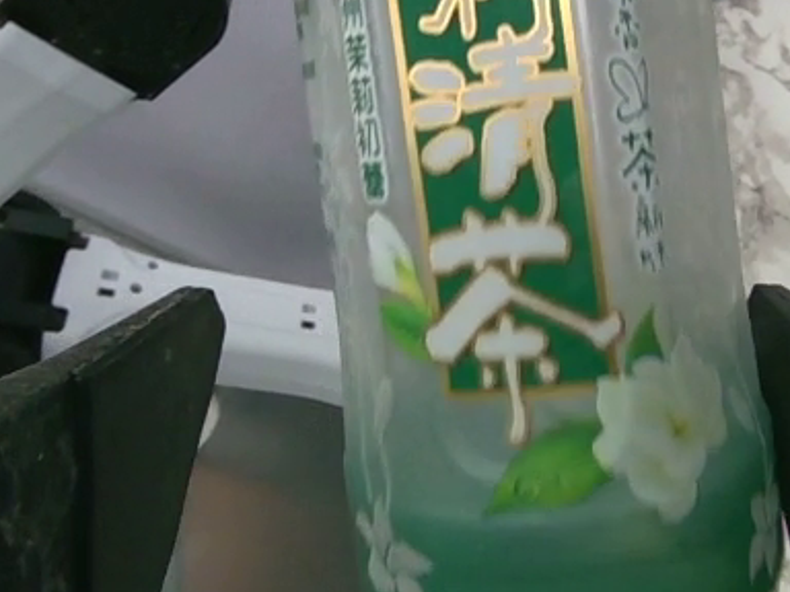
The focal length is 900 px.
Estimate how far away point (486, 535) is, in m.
0.105
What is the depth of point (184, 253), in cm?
82.0
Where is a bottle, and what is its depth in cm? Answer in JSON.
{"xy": [562, 486], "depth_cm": 10.3}
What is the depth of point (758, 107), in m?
0.633
